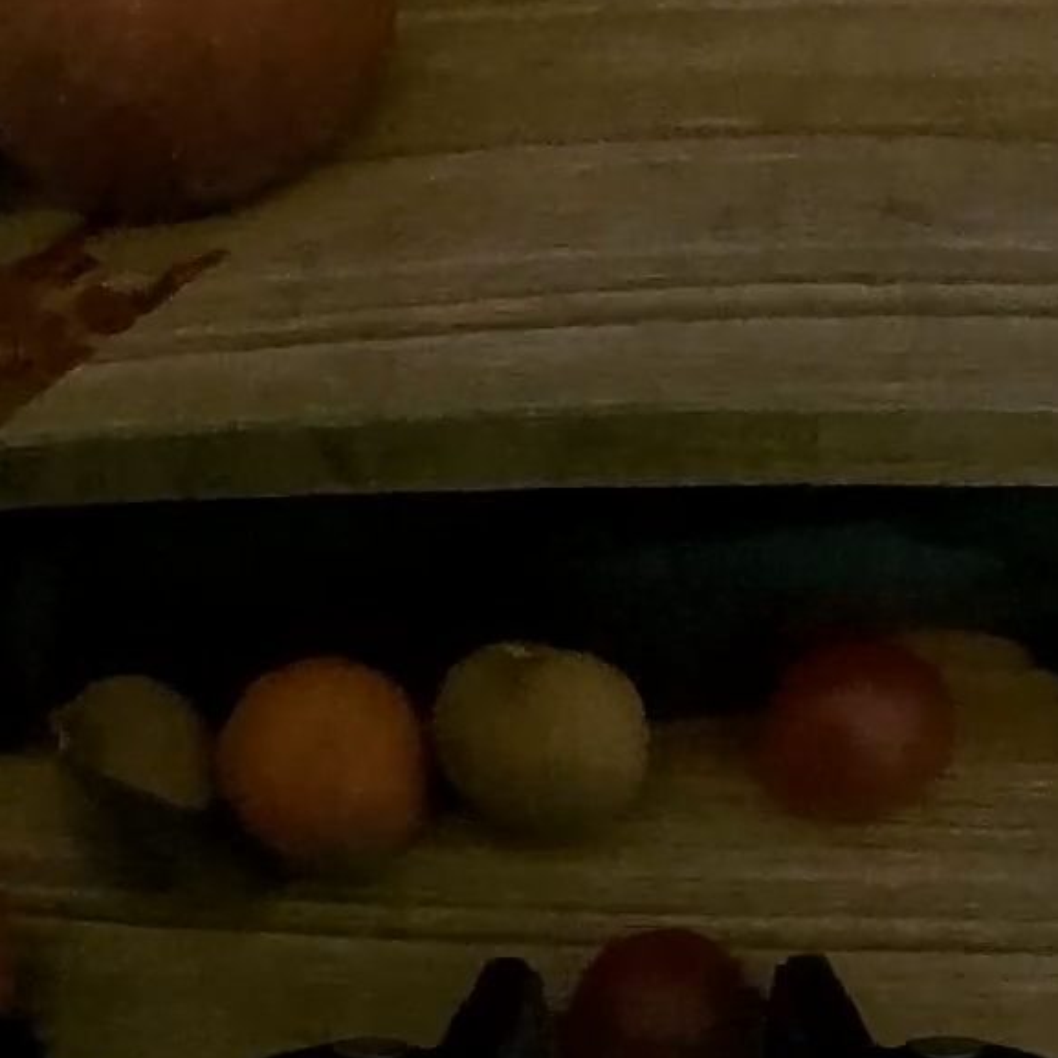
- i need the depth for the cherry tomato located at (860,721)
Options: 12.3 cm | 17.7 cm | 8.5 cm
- 17.7 cm
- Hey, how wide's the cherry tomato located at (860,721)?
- 2.6 cm.
